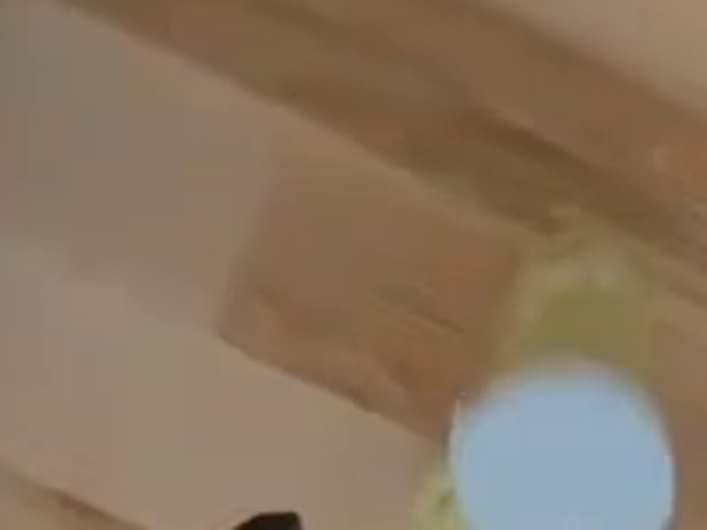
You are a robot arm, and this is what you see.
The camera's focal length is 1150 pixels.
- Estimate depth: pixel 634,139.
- 18.2 centimeters
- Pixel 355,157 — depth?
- 19.3 centimeters
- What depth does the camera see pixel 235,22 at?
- 19.0 centimeters
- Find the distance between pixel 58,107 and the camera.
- 20.1 centimeters
